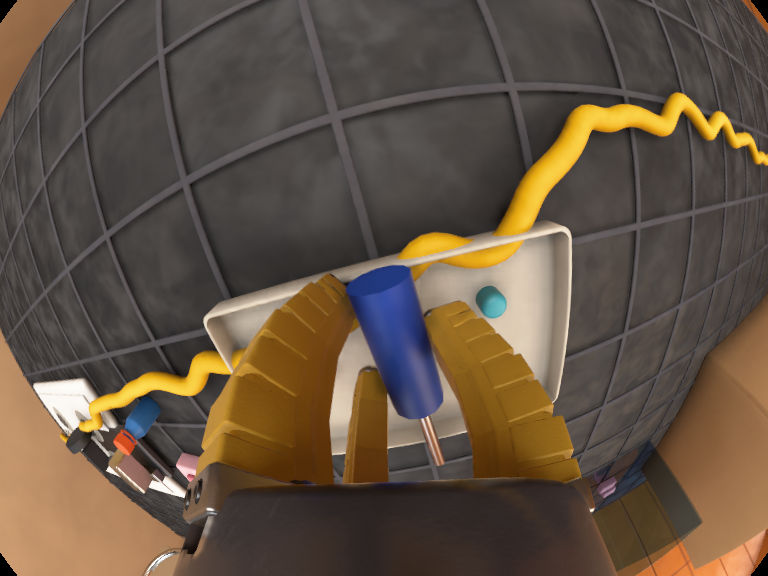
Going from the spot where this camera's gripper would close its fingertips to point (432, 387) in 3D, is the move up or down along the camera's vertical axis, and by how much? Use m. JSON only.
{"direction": "down", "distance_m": 0.022}

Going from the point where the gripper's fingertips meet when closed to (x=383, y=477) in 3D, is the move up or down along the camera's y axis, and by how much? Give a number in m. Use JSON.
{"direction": "down", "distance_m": 0.047}

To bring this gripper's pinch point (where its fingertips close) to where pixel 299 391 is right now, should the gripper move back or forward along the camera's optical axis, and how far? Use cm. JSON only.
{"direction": "back", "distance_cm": 7.5}

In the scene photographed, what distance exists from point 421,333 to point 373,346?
0.068 ft

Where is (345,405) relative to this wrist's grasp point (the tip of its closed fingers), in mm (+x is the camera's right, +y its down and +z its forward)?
(-29, 63, 62)

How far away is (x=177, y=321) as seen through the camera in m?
0.175

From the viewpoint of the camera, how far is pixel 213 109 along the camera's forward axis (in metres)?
0.121

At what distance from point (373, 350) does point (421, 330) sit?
2.2 cm

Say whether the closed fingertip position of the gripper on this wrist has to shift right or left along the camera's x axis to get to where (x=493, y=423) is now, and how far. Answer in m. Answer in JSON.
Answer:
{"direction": "right", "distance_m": 0.029}

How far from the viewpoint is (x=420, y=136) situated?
0.134m

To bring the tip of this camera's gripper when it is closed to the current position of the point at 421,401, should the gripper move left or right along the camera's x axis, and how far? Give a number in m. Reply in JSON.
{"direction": "right", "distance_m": 0.018}

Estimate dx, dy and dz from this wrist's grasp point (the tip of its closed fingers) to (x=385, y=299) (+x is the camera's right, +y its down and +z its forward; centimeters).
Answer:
(0.1, -2.0, -3.1)

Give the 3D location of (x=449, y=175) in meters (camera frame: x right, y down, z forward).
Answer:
(0.036, -0.061, 0.142)

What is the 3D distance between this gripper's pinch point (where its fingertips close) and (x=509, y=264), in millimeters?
86

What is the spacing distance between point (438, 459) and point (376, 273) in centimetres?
13.3

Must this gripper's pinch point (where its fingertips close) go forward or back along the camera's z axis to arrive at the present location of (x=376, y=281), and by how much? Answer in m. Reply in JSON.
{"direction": "back", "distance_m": 0.021}

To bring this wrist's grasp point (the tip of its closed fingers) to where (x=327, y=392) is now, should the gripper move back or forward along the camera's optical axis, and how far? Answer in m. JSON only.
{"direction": "back", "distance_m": 0.066}

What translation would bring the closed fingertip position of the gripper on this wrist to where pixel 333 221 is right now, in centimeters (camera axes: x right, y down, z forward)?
(-2.8, -6.2, 1.8)

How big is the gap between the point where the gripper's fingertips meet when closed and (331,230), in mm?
67

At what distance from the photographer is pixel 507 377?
7.6 cm
